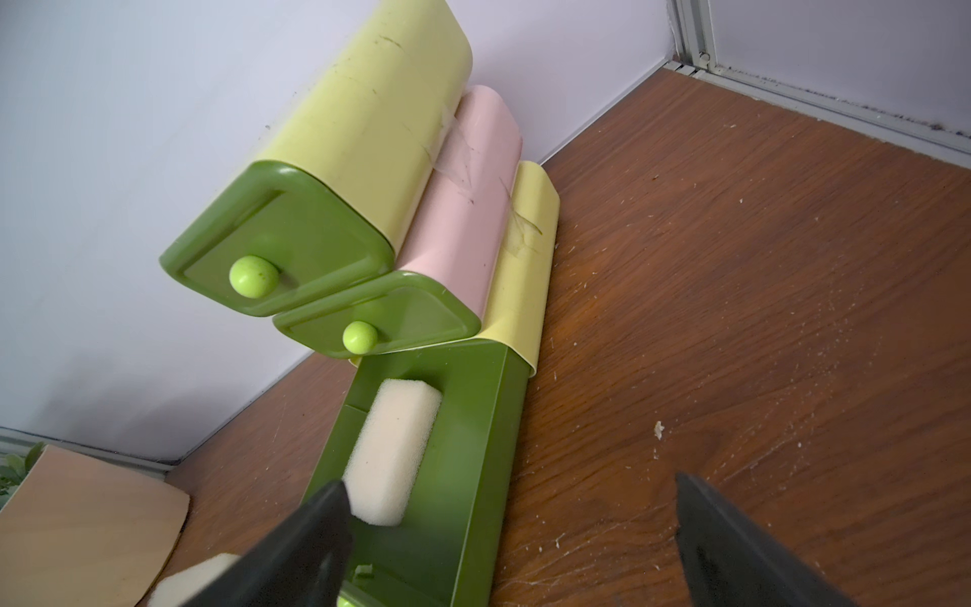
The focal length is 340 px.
To align with the stationary gripper, must the pale cream sponge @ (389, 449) move right? Reply YES or NO. YES
Do the jaws appear to the left of the bottom green drawer @ (430, 557)? Reply YES or NO. NO
Looking from the pale cream sponge in the image, is the bottom green drawer @ (430, 557) up or down? down
